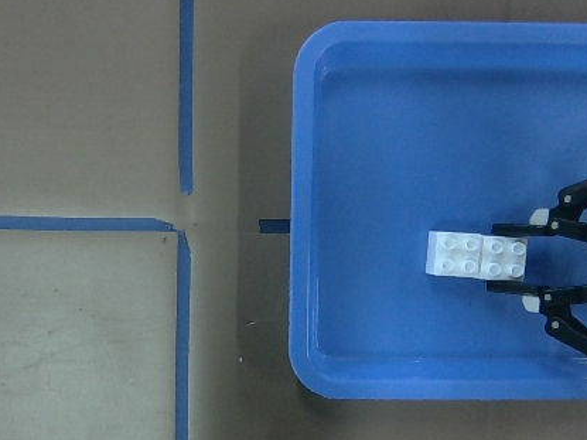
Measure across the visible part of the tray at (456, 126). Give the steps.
Physical size ~ 26.4 cm
Edge pixels: (471, 23), (471, 398)
Size in the image = 398 - 23 = 375 px
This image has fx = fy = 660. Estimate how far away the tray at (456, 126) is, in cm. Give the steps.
Depth = focal length * physical size / size in the image = 660 * 26.4 / 375 = 46.5 cm
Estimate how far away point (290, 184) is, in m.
0.49
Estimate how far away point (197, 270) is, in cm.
49.9
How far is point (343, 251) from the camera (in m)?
0.50
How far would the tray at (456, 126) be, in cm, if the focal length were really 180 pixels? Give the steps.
Depth = focal length * physical size / size in the image = 180 * 26.4 / 375 = 12.7 cm
